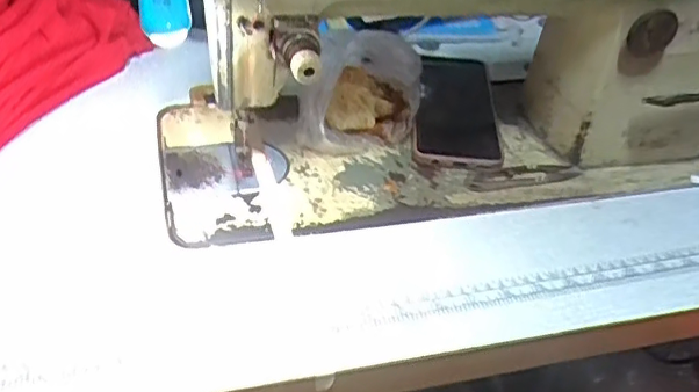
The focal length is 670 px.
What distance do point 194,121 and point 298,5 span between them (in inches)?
7.58

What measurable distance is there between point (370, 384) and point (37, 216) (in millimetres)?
260

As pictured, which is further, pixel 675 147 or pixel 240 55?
pixel 675 147

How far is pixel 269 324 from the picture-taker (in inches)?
18.42

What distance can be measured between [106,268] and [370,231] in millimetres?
184

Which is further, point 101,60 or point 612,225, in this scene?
point 101,60

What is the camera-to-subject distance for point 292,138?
21.53 inches

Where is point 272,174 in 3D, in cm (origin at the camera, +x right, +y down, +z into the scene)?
(-6.0, -1.7, 52.4)

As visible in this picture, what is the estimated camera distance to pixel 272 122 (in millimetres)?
597

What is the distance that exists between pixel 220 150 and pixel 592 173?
0.31 metres

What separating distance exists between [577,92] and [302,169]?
223 millimetres

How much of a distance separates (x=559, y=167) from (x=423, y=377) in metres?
0.22

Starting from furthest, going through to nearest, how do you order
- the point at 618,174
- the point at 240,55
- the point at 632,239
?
the point at 618,174
the point at 632,239
the point at 240,55

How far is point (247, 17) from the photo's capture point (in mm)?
410

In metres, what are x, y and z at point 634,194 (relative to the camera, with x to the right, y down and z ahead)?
(0.229, -0.001, 0.538)

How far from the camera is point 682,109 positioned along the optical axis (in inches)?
20.07

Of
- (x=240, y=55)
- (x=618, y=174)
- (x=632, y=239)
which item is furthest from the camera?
(x=618, y=174)

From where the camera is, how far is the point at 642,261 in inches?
19.17

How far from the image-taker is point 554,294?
0.46 meters

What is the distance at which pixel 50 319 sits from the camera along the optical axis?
1.331ft

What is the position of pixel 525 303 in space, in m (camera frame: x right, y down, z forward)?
(0.118, 0.072, 0.449)

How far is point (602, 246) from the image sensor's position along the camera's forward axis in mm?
491
